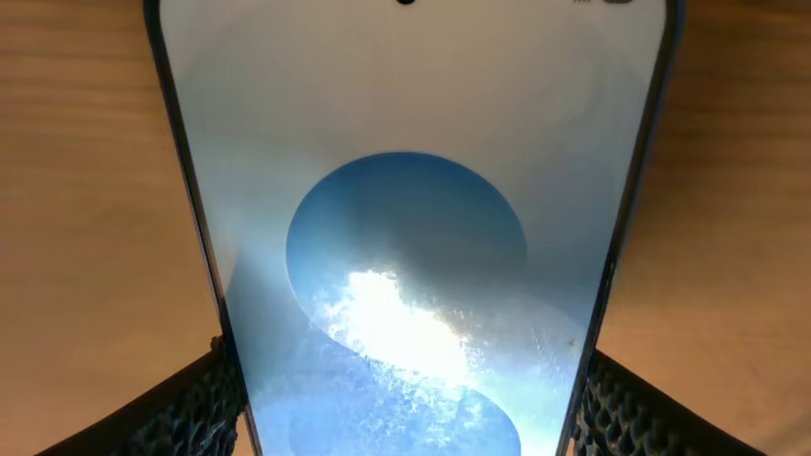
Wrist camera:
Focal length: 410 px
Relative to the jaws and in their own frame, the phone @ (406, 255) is 0.001m right, 0.035m up and 0.006m back.
